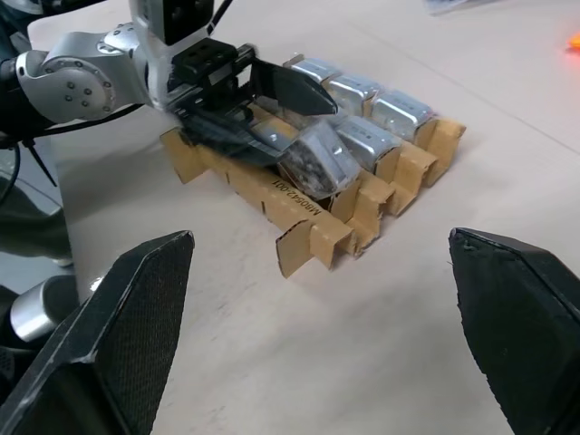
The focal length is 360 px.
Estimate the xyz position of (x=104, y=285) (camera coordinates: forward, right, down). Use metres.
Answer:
(0.067, -0.034, 0.013)

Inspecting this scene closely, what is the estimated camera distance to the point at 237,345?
0.730 feet

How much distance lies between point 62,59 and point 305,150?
19.6 centimetres

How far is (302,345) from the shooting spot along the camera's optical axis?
0.216 m

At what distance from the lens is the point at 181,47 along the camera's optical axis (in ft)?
0.764

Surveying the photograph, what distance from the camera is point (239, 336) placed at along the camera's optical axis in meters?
0.226

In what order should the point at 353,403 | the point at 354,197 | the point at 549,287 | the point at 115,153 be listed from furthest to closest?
1. the point at 115,153
2. the point at 354,197
3. the point at 353,403
4. the point at 549,287

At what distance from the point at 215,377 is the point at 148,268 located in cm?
16.4

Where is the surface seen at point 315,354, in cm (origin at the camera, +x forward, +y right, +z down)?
(21.2, 1.8, 8.1)

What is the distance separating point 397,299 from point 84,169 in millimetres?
306

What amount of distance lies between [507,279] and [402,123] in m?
0.212

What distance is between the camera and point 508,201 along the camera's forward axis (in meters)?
0.258

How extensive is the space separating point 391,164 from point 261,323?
13.9 cm

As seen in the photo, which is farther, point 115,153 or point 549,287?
point 115,153

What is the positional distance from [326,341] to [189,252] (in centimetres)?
14.2

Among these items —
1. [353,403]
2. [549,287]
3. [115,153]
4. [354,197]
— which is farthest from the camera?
[115,153]

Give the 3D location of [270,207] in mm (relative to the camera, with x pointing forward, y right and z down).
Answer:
(260, -11, -7)

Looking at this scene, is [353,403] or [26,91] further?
[26,91]

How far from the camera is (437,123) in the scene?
261 mm

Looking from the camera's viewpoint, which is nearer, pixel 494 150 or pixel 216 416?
pixel 216 416

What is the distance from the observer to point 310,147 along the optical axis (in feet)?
0.704

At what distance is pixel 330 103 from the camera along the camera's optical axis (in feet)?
0.776

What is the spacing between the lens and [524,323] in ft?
0.222
